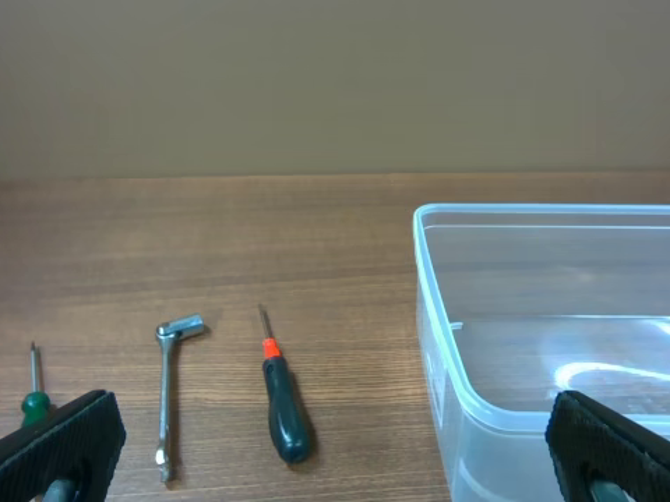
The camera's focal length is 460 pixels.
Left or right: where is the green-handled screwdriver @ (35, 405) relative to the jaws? left
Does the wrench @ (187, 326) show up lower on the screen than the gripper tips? no
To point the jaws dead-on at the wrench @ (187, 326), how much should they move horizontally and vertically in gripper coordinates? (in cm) 12cm left; 13cm down
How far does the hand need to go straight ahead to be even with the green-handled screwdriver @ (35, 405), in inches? 6in
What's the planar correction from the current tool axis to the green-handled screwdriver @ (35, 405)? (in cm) 19cm left; 14cm down
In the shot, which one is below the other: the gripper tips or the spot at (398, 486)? the spot at (398, 486)
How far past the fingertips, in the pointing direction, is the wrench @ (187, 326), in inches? 9in
